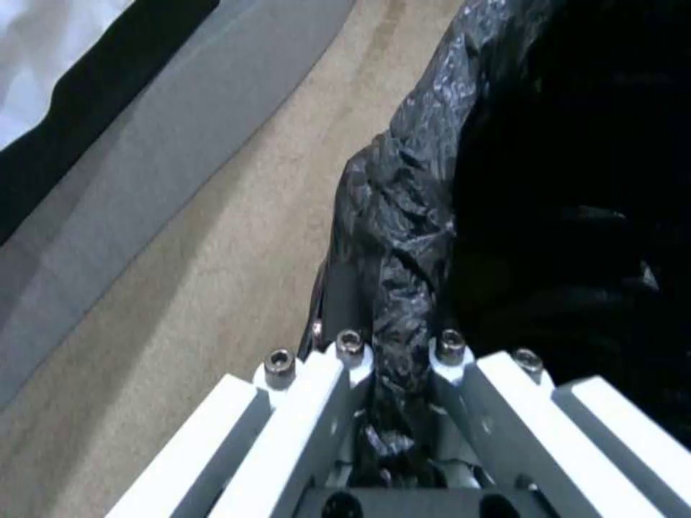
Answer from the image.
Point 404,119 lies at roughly 12.5 centimeters from the camera.
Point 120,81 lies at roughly 41.6 centimeters from the camera.
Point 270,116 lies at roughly 71.4 centimeters from the camera.
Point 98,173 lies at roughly 45.2 centimeters from the camera.
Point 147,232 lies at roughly 56.0 centimeters from the camera.
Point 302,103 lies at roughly 73.9 centimeters from the camera.
